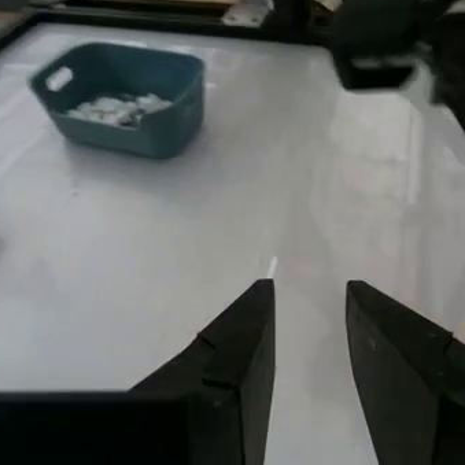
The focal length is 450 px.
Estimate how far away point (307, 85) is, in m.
0.498
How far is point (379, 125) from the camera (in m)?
0.445
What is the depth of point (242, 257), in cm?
33.5
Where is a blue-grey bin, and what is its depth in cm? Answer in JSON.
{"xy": [104, 69], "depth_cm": 46.5}
